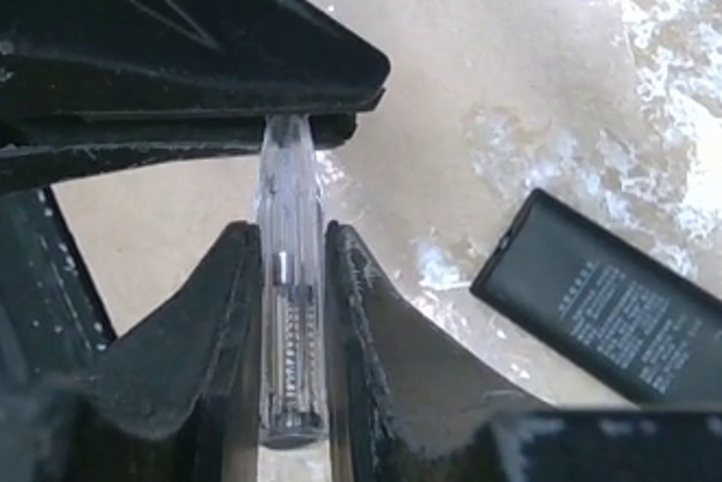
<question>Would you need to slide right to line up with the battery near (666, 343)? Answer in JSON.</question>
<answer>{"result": true}</answer>
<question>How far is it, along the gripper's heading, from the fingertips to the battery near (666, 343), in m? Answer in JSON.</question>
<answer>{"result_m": 0.048}</answer>
